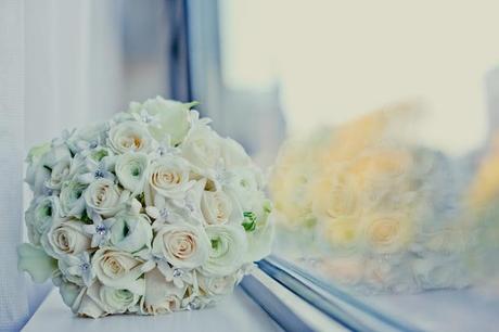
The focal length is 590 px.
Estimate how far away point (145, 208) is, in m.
0.715
